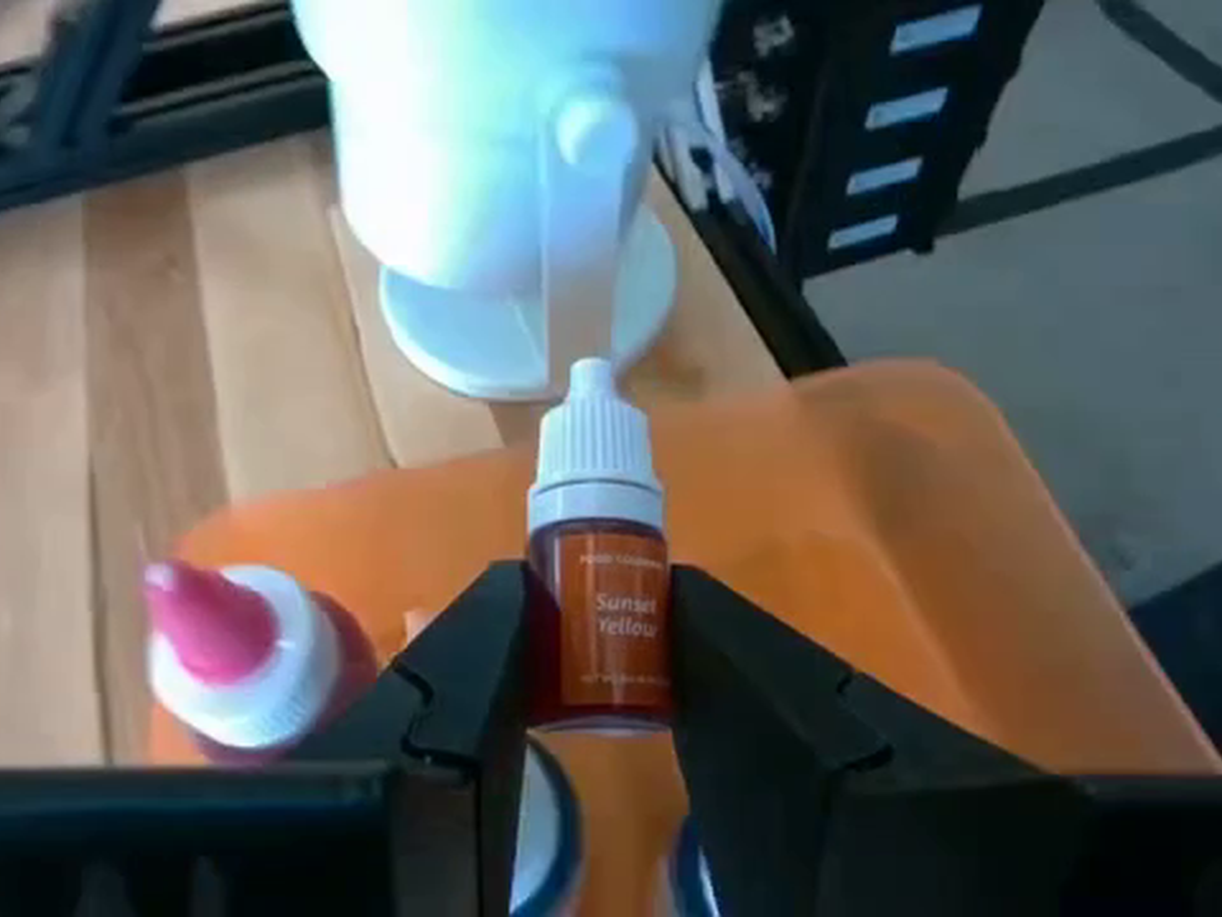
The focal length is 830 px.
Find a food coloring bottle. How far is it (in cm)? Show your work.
Location: (591, 551)
Edges: (528, 545), (668, 545)
Size in pixels = 668 − 528 = 140 px
Real size ≈ 1.8 cm
Distance from the camera = focal length × real size / size in pixels = 830 × 1.8 / 140 = 10.7 cm
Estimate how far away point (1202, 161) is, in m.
1.329
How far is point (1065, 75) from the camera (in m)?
1.459
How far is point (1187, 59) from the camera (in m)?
1.462
